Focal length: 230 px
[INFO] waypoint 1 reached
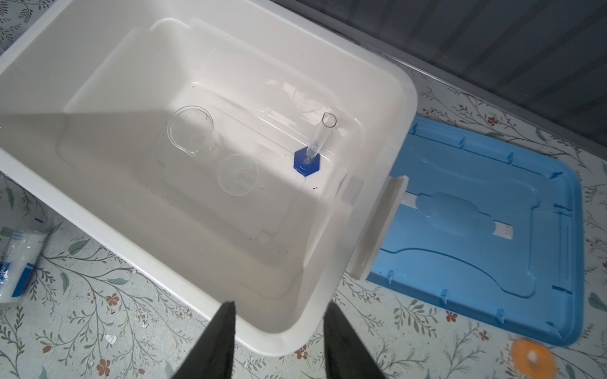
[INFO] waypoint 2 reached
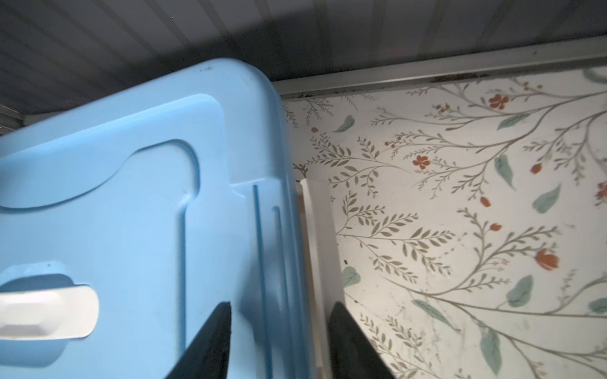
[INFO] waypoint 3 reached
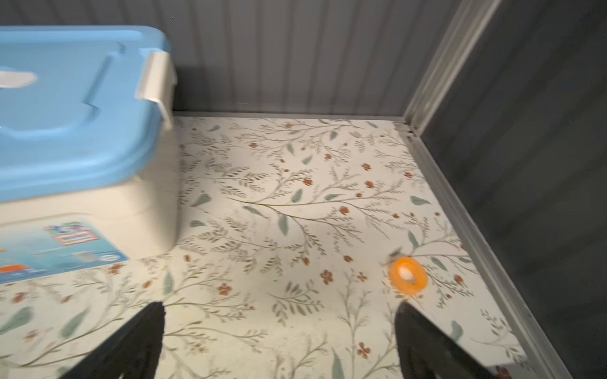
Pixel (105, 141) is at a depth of 14.9 centimetres.
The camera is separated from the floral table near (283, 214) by 35.1 centimetres.
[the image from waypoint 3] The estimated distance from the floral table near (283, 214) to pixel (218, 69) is 31.1 centimetres.
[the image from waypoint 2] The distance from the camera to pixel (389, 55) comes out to 29.7 centimetres.
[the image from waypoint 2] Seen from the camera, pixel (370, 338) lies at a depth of 24.6 centimetres.
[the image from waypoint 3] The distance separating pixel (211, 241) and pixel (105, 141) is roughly 18.7 centimetres.
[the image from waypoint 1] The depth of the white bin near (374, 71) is 20.8 centimetres.
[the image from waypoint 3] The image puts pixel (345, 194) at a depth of 38.9 centimetres.
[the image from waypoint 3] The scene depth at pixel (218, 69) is 44.5 centimetres.
